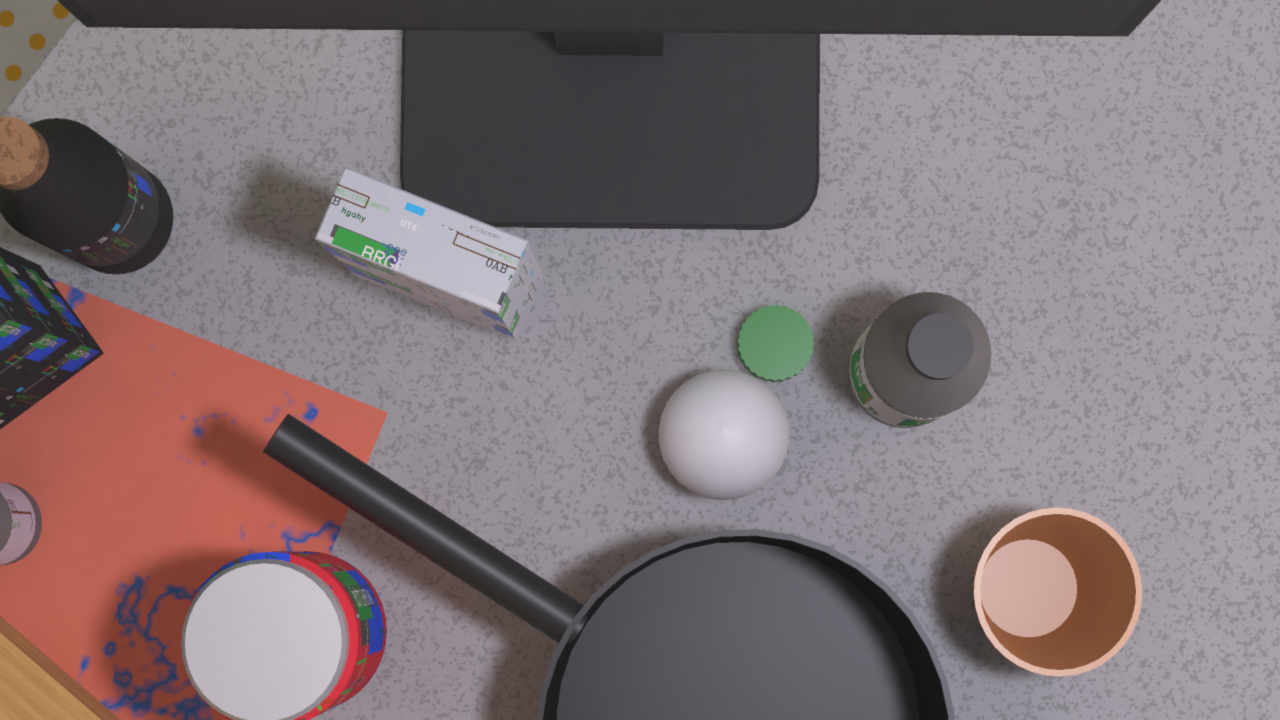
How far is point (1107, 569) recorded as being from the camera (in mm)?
1268

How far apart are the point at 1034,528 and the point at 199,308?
0.45 m

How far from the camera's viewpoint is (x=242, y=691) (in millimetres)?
1176

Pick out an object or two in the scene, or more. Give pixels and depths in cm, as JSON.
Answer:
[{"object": "cup", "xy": [1058, 591], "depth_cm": 132.6}, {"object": "cap", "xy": [775, 343], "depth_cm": 132.4}]

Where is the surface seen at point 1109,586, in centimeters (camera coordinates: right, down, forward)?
(23.3, 11.3, 127.0)

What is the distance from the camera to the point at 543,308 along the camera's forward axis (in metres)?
1.34

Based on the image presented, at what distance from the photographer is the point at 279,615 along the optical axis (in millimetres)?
1179

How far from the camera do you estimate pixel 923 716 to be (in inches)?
51.30

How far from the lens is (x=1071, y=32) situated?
48.04 inches

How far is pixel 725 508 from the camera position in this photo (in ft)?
4.38

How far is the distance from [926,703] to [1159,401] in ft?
0.67

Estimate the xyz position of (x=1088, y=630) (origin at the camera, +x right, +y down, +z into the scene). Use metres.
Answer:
(0.225, 0.135, 1.279)

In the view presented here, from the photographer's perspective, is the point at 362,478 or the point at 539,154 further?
the point at 539,154

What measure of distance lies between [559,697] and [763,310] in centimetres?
22.7

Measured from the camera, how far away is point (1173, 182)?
52.96 inches

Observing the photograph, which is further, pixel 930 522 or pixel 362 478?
pixel 930 522

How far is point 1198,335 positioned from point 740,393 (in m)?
0.25
